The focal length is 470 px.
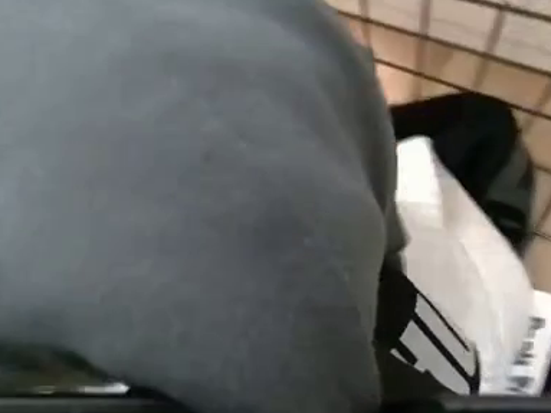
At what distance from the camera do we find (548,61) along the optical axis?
0.686ft

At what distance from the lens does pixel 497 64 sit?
23.2cm

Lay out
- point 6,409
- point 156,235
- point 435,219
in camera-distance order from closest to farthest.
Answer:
1. point 6,409
2. point 156,235
3. point 435,219

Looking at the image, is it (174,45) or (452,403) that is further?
(174,45)

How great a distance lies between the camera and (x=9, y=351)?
0.169 ft

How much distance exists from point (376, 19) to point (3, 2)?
0.686ft

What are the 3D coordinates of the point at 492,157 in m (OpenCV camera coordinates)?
(0.087, -0.020, 0.200)

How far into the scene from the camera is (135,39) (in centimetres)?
6.1

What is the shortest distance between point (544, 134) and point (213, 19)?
8.09 inches

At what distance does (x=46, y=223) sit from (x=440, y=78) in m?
0.22

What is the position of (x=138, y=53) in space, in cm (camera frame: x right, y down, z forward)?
(-1.8, -2.0, 6.0)

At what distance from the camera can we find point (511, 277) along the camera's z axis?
0.587 feet

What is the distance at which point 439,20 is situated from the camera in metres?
0.22

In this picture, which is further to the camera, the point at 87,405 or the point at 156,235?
the point at 156,235

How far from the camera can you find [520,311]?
0.585 ft

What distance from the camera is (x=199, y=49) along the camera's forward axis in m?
0.06

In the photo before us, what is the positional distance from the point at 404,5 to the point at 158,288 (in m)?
0.20

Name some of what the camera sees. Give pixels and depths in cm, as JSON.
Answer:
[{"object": "dark grey cloth", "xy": [64, 176], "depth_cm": 5.5}]
